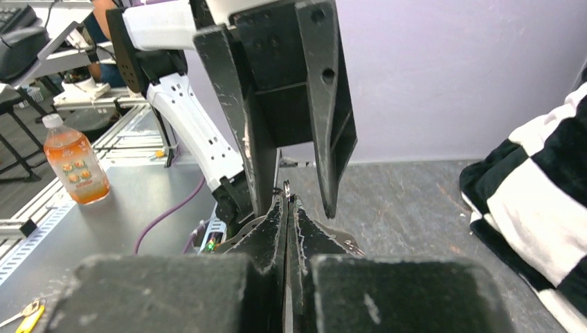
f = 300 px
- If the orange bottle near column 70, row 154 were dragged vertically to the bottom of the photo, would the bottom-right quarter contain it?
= no
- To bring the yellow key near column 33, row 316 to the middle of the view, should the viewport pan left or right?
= left
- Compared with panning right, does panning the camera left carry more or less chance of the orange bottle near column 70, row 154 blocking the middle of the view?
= more
